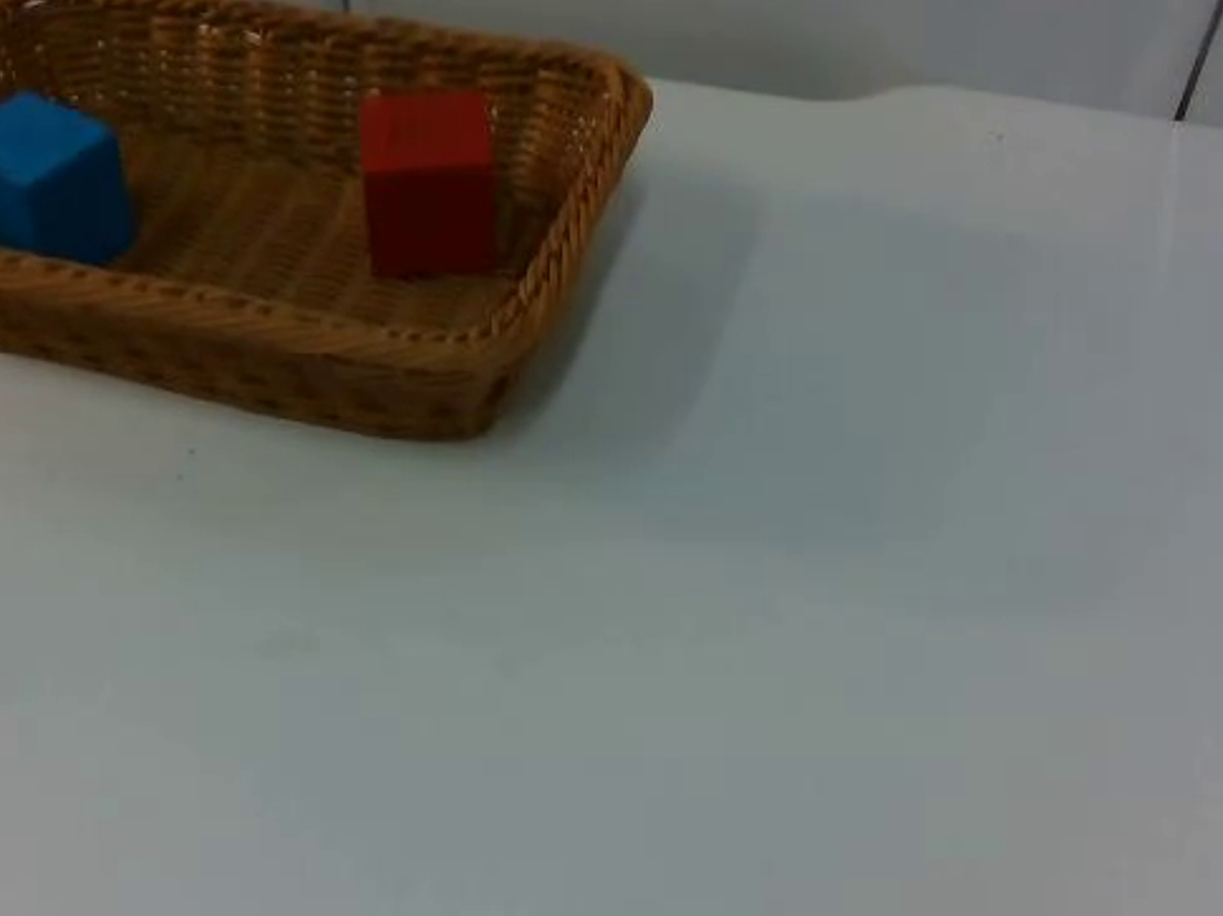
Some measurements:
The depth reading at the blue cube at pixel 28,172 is 57.4cm.
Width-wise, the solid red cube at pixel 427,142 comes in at 4.9cm.
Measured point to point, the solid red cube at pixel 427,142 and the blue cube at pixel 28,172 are 14.8cm apart.
